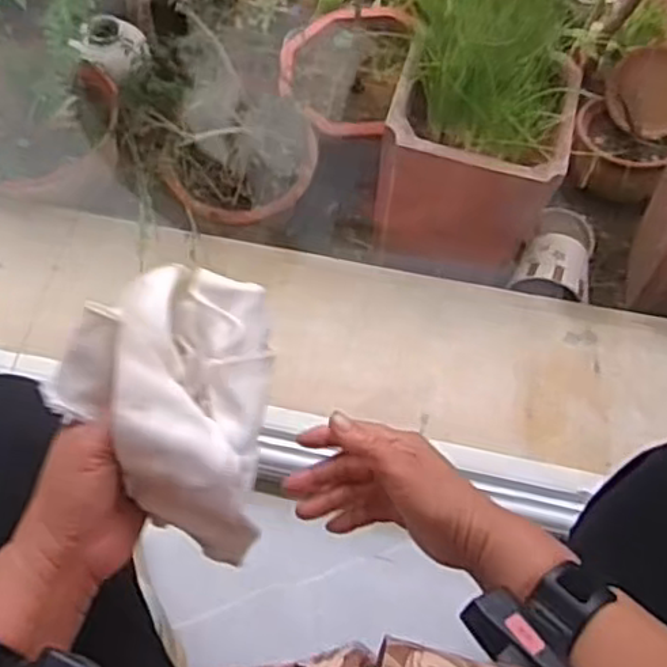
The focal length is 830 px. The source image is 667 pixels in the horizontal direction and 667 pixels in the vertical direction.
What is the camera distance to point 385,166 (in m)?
1.162

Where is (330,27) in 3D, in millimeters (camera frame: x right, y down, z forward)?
(-5, -542, 1462)

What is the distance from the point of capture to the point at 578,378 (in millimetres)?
1160

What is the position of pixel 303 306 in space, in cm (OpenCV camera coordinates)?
(-4.5, -4.1, 123.8)

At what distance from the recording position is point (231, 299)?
0.523 m

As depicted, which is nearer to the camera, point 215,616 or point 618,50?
point 215,616

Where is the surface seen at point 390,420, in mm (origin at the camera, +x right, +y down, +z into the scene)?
(81, 123, 1190)

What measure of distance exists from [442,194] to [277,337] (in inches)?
16.09

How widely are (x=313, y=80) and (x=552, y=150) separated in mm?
526

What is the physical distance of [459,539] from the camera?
545 mm

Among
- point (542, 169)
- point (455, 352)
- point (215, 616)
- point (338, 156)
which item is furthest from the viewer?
point (338, 156)

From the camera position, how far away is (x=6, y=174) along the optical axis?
131.2 cm

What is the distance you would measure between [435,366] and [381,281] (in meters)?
0.152

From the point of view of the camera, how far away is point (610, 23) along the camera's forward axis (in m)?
1.410

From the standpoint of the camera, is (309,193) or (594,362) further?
(309,193)

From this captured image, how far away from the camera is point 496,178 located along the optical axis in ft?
4.516

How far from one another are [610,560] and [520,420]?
56.4cm

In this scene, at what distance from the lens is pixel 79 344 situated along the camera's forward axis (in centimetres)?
49.4

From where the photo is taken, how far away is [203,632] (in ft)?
3.238

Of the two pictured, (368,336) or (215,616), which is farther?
(368,336)

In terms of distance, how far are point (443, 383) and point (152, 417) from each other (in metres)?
0.773

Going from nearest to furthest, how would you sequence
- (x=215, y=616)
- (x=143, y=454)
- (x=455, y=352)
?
1. (x=143, y=454)
2. (x=215, y=616)
3. (x=455, y=352)

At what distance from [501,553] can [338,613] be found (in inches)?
19.51
